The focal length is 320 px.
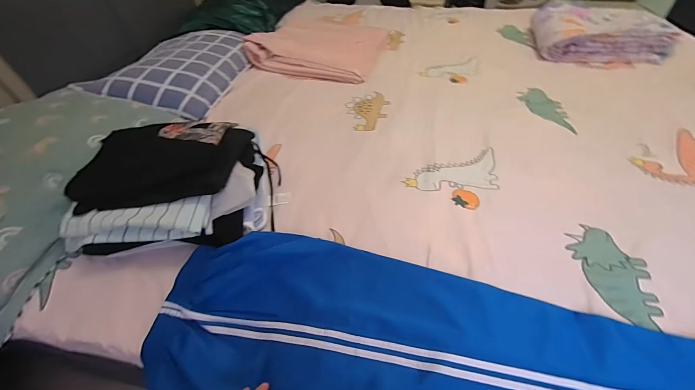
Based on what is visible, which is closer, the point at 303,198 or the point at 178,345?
the point at 178,345

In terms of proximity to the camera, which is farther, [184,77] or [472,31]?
[472,31]

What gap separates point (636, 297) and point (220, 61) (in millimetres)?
1284

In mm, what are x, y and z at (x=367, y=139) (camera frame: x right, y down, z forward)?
(56, -158, 914)

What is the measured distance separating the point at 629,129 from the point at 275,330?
111.3cm

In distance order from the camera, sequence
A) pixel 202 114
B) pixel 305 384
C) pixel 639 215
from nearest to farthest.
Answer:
pixel 305 384
pixel 639 215
pixel 202 114

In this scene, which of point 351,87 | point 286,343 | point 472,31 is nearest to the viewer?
point 286,343

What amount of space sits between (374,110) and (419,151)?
0.255 m

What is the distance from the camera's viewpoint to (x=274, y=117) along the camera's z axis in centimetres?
103.1

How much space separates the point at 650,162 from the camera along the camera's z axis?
85.4 centimetres

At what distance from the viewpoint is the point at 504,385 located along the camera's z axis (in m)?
0.494

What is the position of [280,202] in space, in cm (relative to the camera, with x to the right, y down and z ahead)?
(-15.3, 1.8, 74.6)

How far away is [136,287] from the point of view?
0.616 metres

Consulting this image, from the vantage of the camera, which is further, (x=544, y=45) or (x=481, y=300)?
(x=544, y=45)

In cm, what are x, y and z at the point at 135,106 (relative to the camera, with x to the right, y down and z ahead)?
(-62.0, -25.8, 94.6)

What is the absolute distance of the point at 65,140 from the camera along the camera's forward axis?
773 millimetres

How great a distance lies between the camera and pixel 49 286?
62.4 centimetres

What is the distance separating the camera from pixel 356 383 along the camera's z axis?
50.4 cm

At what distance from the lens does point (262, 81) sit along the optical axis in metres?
1.186

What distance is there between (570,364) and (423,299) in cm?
23.5

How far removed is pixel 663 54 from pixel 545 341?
1447 mm

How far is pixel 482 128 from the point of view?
95.6 cm

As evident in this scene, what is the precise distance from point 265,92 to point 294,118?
0.192 meters
